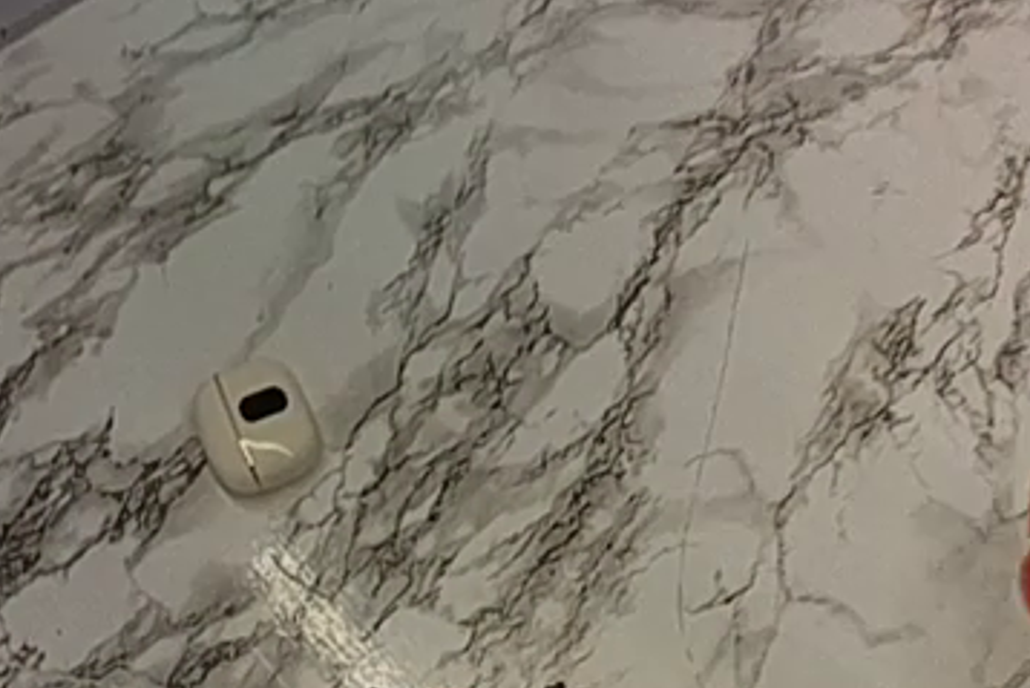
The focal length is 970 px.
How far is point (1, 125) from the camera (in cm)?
50.8
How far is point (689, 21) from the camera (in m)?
0.537
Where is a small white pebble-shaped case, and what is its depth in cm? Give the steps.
Location: (251, 410)
Edges: (235, 369), (278, 486)
Size in the image = sqrt((278 - 235)^2 + (486 - 369)^2) = 125 px
Physical size ≈ 4.9 cm
Distance = focal length * physical size / size in the image = 970 * 4.9 / 125 = 38.0 cm
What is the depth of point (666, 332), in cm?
40.7
